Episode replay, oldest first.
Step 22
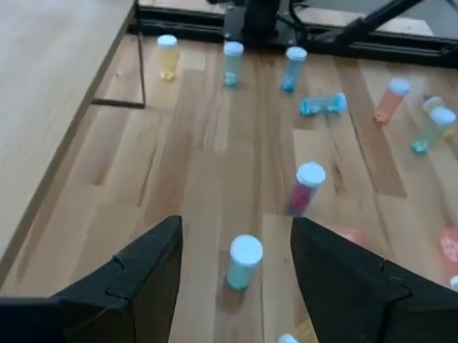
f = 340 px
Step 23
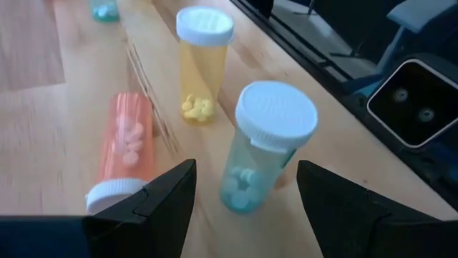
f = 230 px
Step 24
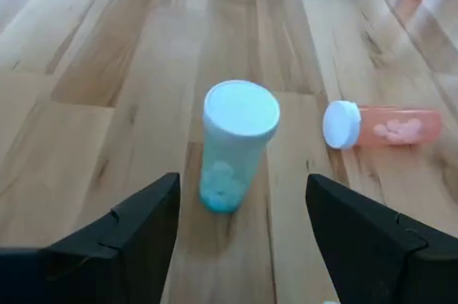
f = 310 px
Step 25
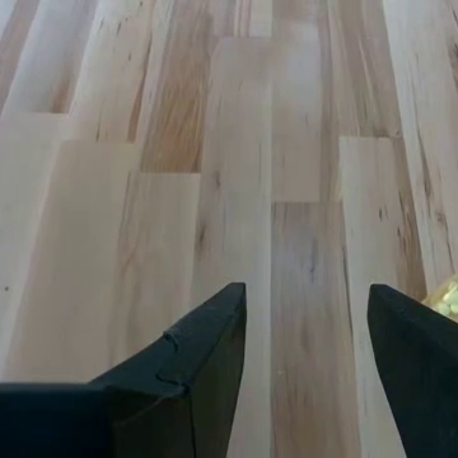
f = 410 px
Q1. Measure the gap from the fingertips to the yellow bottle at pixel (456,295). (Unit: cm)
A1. 14.8

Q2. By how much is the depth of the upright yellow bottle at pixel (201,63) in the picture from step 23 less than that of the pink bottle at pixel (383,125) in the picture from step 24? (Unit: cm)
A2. 6.0

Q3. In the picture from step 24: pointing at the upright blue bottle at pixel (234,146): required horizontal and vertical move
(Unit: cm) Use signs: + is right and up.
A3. (-0.6, +1.6)

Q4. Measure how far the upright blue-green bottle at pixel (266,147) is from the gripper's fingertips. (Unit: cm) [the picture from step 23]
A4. 4.1

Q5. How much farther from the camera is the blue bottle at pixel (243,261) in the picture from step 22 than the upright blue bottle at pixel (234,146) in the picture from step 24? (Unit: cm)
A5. 16.2

